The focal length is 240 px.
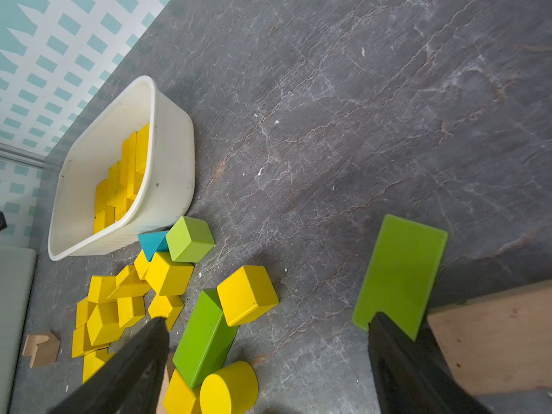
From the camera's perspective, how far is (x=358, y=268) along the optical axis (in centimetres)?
15.9

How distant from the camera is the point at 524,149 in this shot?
0.424ft

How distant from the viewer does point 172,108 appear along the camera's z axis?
25.6 cm

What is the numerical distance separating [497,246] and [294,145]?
14.3 cm

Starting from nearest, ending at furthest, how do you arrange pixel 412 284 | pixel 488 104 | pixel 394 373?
pixel 394 373, pixel 412 284, pixel 488 104

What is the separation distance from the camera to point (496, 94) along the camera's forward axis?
0.459 feet

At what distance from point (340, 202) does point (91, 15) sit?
621 mm

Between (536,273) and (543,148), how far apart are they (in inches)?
2.33

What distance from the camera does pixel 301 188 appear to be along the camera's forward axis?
19.4cm

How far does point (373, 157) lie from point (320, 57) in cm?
10.5

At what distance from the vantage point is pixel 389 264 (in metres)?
0.125

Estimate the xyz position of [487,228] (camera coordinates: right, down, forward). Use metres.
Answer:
(0.112, 0.010, 0.131)

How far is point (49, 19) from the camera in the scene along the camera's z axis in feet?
1.439

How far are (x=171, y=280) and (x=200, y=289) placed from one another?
2.9 cm

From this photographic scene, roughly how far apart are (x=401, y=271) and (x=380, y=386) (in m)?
0.051

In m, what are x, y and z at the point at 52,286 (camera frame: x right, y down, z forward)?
(-0.434, 0.144, 0.438)

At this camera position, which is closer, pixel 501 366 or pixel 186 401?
pixel 501 366

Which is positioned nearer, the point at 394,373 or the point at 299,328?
the point at 394,373

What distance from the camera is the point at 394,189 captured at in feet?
0.518

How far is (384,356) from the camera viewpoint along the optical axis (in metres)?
0.088

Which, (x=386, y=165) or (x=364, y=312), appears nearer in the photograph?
(x=364, y=312)

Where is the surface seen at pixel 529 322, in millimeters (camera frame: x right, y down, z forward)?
(98, 42, 97)

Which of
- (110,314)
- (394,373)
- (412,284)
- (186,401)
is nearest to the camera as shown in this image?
(394,373)
